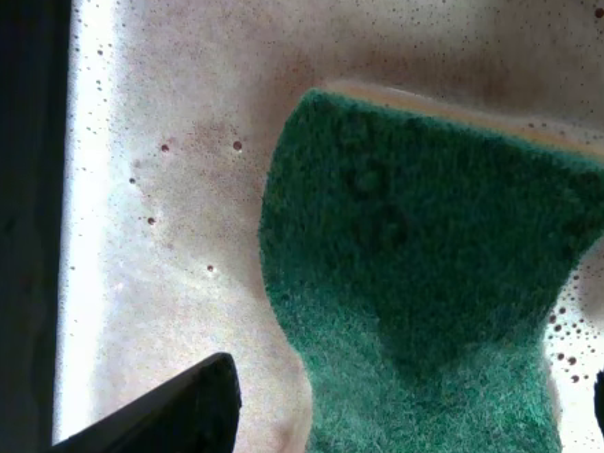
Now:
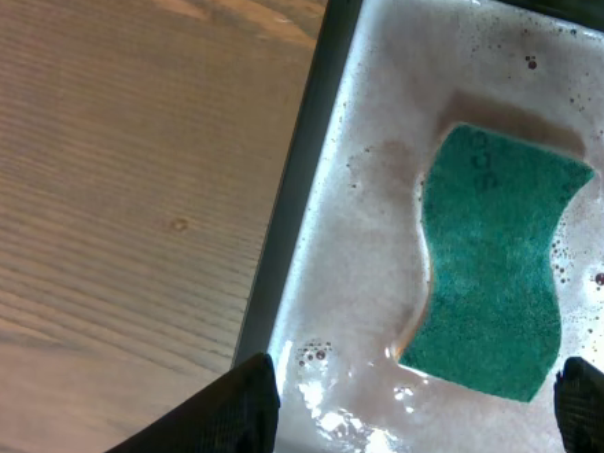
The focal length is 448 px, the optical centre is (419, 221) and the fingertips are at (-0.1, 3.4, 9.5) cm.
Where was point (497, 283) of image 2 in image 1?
[423, 437]
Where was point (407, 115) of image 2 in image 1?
[233, 66]
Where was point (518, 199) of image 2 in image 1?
[459, 266]
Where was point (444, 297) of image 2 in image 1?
[329, 441]
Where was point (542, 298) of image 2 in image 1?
[526, 438]
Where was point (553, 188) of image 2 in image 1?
[546, 232]
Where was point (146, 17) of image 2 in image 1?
out of view
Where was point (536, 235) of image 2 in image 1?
[507, 330]
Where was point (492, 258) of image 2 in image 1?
[408, 390]
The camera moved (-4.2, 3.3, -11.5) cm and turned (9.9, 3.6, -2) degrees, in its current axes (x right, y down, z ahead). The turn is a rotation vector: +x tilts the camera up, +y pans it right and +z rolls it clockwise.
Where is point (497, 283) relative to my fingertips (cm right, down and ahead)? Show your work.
In image 1: (423, 437)
Lens distortion: small
With the camera's turn undone = (423, 437) rotated by (-9.9, -3.6, 2) degrees = (384, 542)
Parallax in y = 542 − 283 = 259 px
Pixels from centre = 542 − 221 = 321 px
Depth = (focal length × move down − pixels from centre × move ahead) / parallax = (448 × 3.3 − 321 × (-11.5)) / 259 = (1478.4 − (-3691.5)) / 259 = 5169.9 / 259 = 20.0 cm
Right of the camera = (x − centre x) × depth / focal length = (497 − 419) × 20.0 / 448 = 3.5 cm
Down from the camera = (y − centre y) × depth / focal length = (283 − 221) × 20.0 / 448 = 2.8 cm
From the fingertips = (right, down, depth) − fingertips = (3.5, 2.8, 20.0) − (-0.1, 3.4, 9.5) = (3.6, -0.6, 10.5) cm
Between the fingers? no
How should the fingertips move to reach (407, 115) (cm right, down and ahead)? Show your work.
In image 1: (233, 66)
Lens distortion: small
With the camera's turn undone = (233, 66) rotated by (-9.9, -3.6, 2) degrees = (212, 139)
Parallax in x = 212 − 407 = -195 px
Pixels from centre = 212 − 419 = -207 px
Depth = (focal length × move right − pixels from centre × move ahead) / parallax = (448 × (-4.2) − (-207) × (-11.5)) / (-195) = (-1881.6 − 2380.5) / (-195) = -4262.1 / (-195) = 21.9 cm
Right of the camera = (x − centre x) × depth / focal length = (407 − 419) × 21.9 / 448 = -0.6 cm
Down from the camera = (y − centre y) × depth / focal length = (115 − 221) × 21.9 / 448 = -5.2 cm
From the fingertips = (right, down, depth) − fingertips = (-0.6, -5.2, 21.9) − (-0.1, 3.4, 9.5) = (-0.5, -8.6, 12.4) cm
Between the fingers? no
